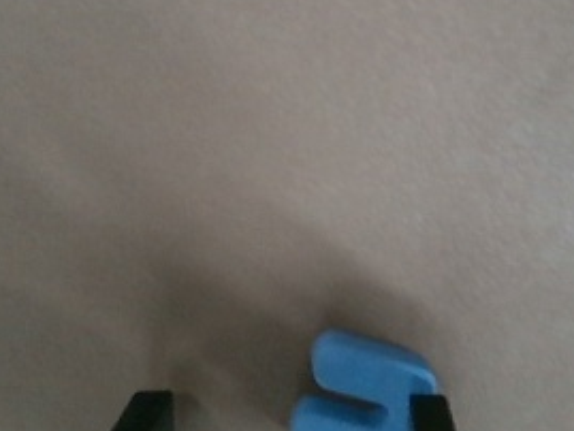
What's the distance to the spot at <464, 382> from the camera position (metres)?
0.164 m
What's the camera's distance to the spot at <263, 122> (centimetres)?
15.1 cm
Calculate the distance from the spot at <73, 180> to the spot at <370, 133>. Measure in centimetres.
5.5 cm
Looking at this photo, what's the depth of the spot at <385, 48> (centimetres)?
14.8 cm
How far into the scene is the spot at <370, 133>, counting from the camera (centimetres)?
15.2 cm
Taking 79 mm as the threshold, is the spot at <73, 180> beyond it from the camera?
Yes
